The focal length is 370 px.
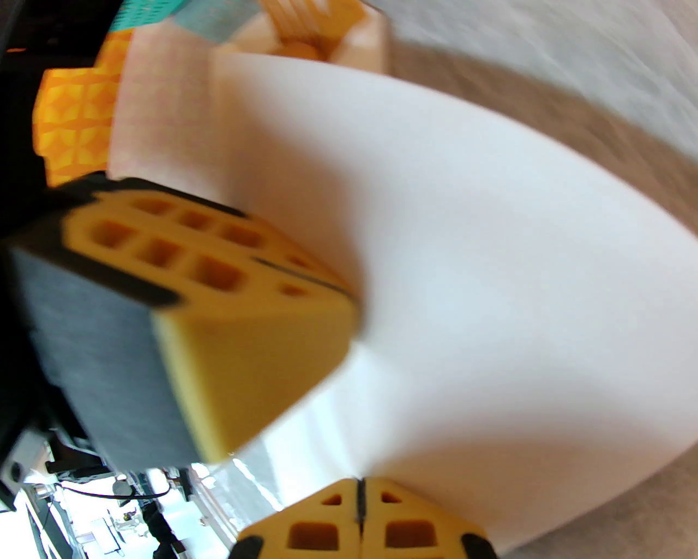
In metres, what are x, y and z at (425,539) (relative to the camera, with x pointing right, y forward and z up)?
(0.017, 0.069, -0.055)

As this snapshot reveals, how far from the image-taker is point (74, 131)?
38.4 centimetres

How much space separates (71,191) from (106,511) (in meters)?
3.358

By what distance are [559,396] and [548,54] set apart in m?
0.064

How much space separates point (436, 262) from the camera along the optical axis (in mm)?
68

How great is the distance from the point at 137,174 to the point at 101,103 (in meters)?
0.325

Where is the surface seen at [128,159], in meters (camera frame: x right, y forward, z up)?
(-0.218, 0.284, 0.136)

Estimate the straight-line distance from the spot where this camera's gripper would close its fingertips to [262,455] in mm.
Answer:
81

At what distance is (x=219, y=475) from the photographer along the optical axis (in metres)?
0.214

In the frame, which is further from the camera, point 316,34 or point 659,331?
point 316,34

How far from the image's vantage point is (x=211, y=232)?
0.073m

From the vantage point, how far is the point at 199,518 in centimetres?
31.7

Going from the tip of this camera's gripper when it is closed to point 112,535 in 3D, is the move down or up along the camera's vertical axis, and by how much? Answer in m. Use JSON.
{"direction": "down", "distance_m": 1.950}

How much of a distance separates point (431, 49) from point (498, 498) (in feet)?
0.335

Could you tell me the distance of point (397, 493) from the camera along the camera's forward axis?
3.06 inches

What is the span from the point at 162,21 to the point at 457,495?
0.375 m

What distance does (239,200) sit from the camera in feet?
0.328

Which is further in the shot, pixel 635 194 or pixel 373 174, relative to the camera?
pixel 373 174

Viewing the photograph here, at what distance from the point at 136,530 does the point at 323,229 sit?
3242 millimetres

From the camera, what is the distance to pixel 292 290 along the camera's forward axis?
0.067 m

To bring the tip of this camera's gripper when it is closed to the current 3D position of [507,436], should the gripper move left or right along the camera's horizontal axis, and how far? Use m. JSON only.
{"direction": "right", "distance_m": 0.029}

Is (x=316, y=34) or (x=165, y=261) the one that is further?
(x=316, y=34)

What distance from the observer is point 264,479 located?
15.9 cm

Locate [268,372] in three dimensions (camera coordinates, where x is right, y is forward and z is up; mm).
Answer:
(-14, 60, -12)

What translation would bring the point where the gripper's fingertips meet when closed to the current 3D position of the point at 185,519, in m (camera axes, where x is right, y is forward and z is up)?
(-0.240, 0.313, -0.263)
